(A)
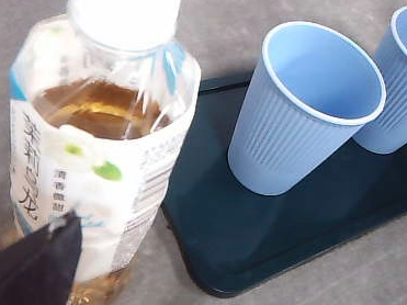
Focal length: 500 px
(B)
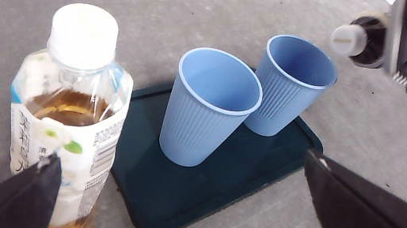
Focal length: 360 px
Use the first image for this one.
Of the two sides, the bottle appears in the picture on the left.
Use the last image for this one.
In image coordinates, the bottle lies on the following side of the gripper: left.
